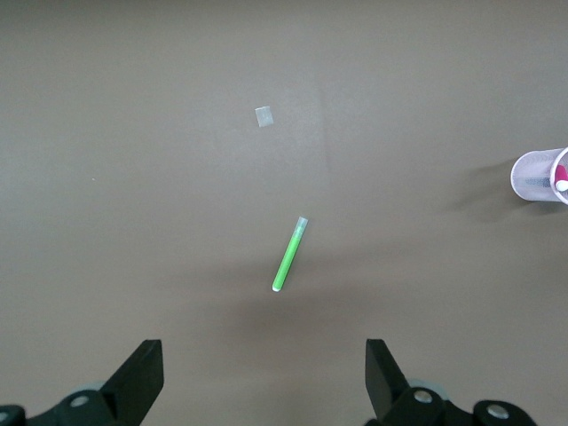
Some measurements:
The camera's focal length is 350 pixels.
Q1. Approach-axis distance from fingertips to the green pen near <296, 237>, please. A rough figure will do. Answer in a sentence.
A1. Moving straight along its axis, the tool tip reaches the level of the green pen near <296, 237> after 408 mm.

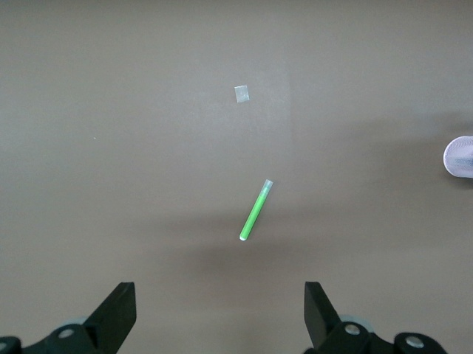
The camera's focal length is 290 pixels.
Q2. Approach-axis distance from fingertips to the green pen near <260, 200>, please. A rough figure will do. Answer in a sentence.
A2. Moving straight along its axis, the tool tip reaches the level of the green pen near <260, 200> after 406 mm.

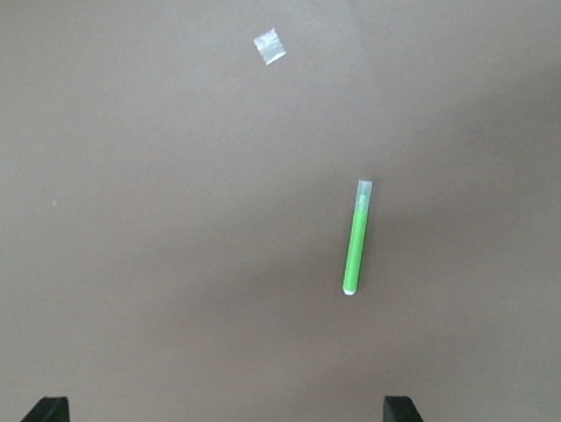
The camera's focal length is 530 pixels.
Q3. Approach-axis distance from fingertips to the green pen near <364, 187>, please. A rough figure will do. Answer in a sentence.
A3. Moving straight along its axis, the tool tip reaches the level of the green pen near <364, 187> after 427 mm.

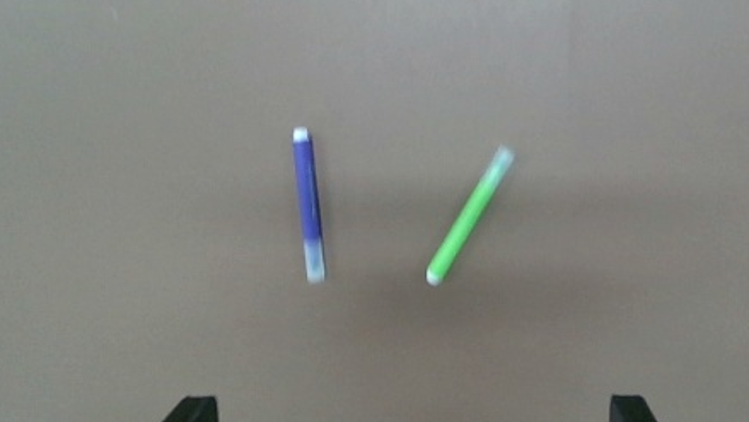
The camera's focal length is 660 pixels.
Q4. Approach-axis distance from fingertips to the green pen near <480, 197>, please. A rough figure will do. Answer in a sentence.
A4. Moving straight along its axis, the tool tip reaches the level of the green pen near <480, 197> after 408 mm.

